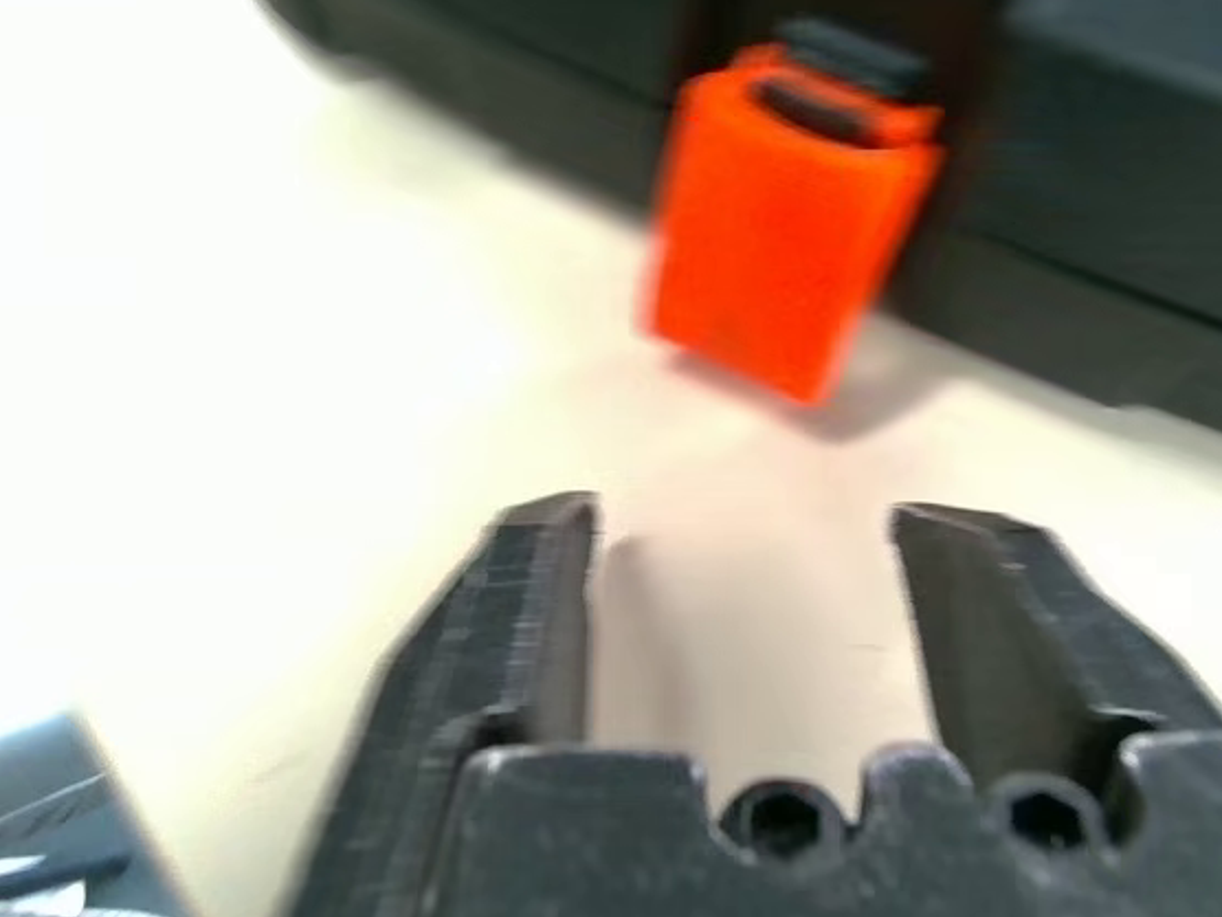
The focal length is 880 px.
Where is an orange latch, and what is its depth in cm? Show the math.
Location: (790, 218)
Endpoints: (701, 359), (834, 79)
Size in the image = sqrt((834 - 701)**2 + (359 - 79)**2) = 310 px
True size ~ 4.0 cm
Depth = focal length * true size / size in the image = 880 * 4.0 / 310 = 11.4 cm
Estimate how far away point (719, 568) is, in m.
0.124
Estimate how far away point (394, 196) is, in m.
0.151
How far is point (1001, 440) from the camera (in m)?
0.138
